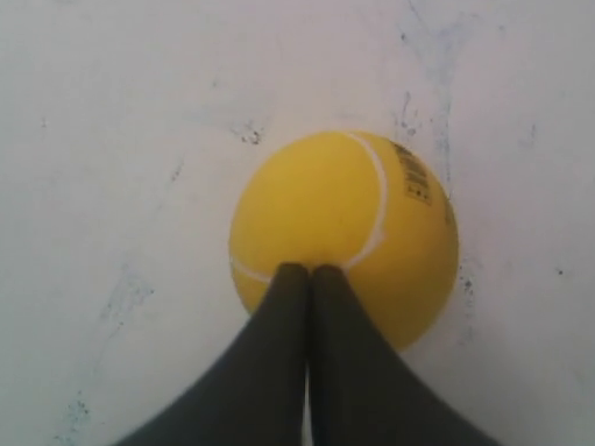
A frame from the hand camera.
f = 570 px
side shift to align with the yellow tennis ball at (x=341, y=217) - 8 mm to the right.
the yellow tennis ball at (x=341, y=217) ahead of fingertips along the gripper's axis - 22 mm.
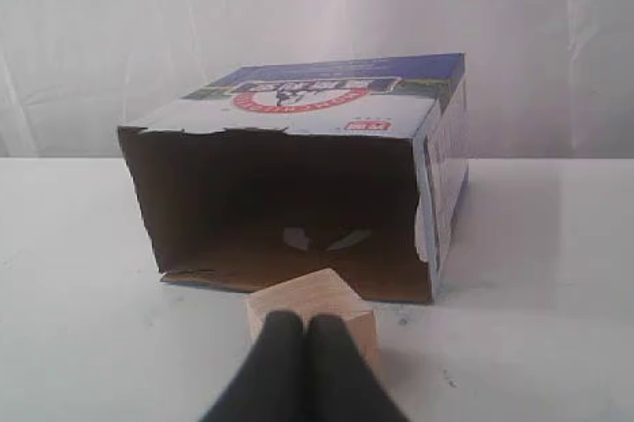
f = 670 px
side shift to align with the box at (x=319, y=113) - 16 mm to the right.
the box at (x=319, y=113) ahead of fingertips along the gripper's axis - 386 mm.
